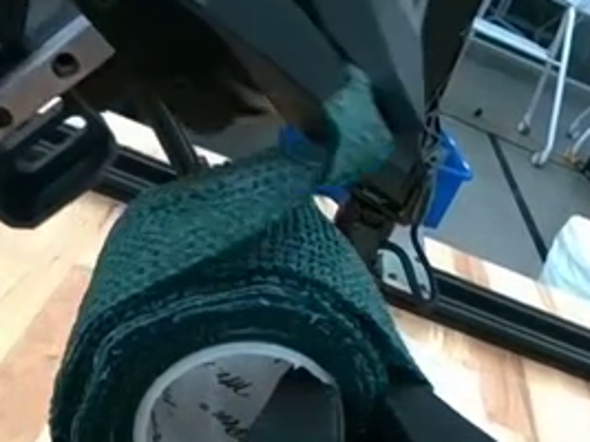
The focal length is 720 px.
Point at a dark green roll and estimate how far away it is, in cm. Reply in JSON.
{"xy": [230, 266], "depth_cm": 9.9}
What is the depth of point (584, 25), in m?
4.365
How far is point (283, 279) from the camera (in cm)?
9.7
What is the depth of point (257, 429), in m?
0.080
